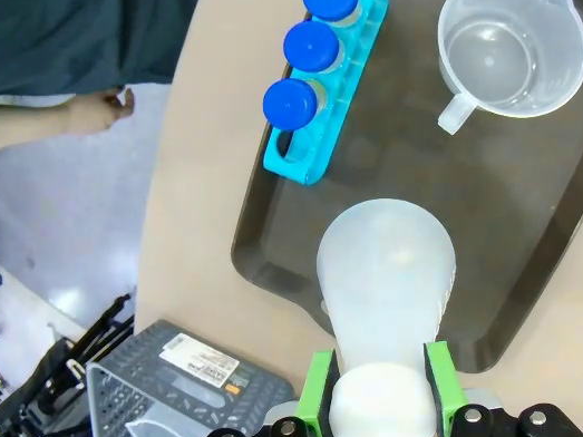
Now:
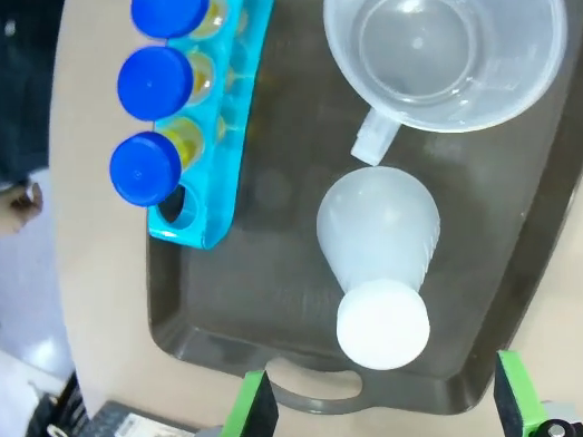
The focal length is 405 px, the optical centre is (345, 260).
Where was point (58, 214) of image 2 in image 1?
[166, 143]
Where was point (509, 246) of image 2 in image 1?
[537, 233]
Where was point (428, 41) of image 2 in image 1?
[497, 63]
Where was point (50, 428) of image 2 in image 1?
[70, 362]
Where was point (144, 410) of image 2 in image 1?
[193, 332]
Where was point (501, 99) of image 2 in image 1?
[541, 104]
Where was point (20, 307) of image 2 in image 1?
[59, 249]
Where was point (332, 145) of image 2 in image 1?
[414, 126]
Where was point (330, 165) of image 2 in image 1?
[410, 142]
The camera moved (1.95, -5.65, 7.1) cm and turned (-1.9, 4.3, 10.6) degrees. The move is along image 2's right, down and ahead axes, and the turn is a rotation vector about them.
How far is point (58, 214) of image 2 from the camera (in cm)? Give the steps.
Match in image 1: (166, 143)
Lens distortion: too large to triangulate
Depth ≈ 30.3 cm
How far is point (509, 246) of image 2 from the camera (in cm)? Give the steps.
Match in image 1: (537, 233)
Lens distortion: too large to triangulate
Depth ≈ 28.9 cm
